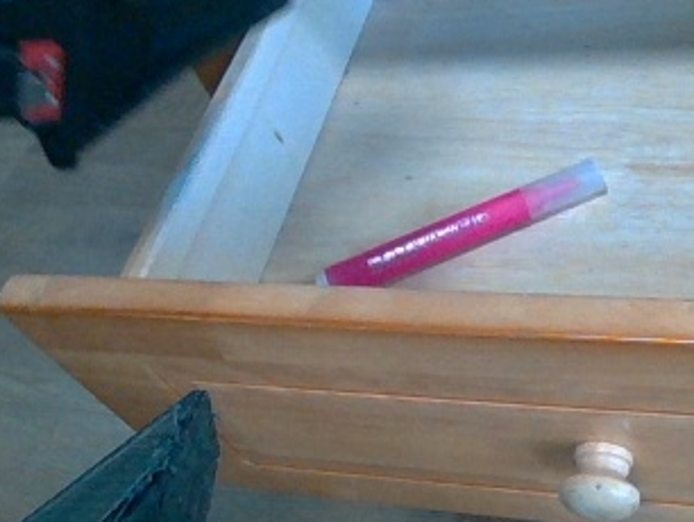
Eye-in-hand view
Comparing point (277, 377) with point (284, 214), the nearer to the camera is point (277, 377).
Comparing the pink marker at pixel (463, 230) with point (329, 409), the nearer to the camera is point (329, 409).
Comparing point (411, 105) with point (441, 380), the nearer to the camera is point (441, 380).
In camera coordinates, point (316, 162) has a depth of 0.450 metres.
